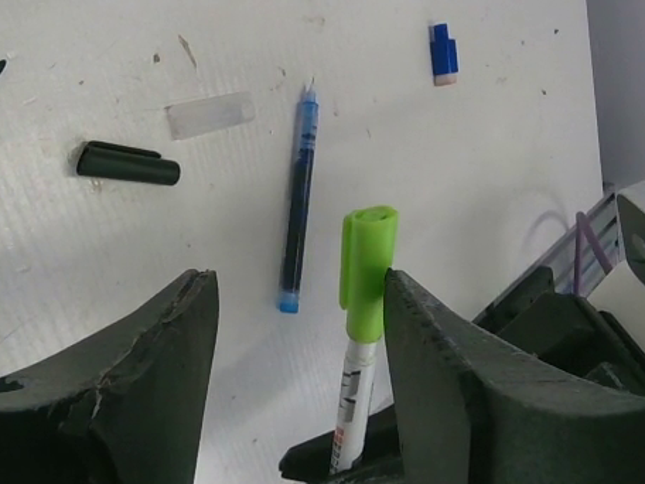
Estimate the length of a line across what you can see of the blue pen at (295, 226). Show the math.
Real span ≈ 12.2 cm
Edge pixels: (287, 311), (311, 82)
Span in pixels = √((311 − 287)² + (311 − 82)²) = 230 px
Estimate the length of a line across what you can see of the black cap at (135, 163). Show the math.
Real span ≈ 4.2 cm
Edge pixels: (79, 157), (180, 168)
Span in pixels = √((180 − 79)² + (168 − 157)²) = 102 px
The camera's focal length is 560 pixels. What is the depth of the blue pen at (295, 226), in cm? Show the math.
Depth = focal length × real span ÷ span in pixels = 560 × 12.2 ÷ 230 = 29.7 cm
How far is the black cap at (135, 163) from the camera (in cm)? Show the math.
Depth = focal length × real span ÷ span in pixels = 560 × 4.2 ÷ 102 = 23.1 cm
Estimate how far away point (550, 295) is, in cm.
20.6
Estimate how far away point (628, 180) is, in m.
0.634
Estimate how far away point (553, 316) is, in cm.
20.0
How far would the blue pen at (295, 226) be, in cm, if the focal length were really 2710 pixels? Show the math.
Depth = focal length × real span ÷ span in pixels = 2710 × 12.2 ÷ 230 = 143.7 cm
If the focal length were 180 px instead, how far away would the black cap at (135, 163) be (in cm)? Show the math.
Depth = focal length × real span ÷ span in pixels = 180 × 4.2 ÷ 102 = 7.4 cm
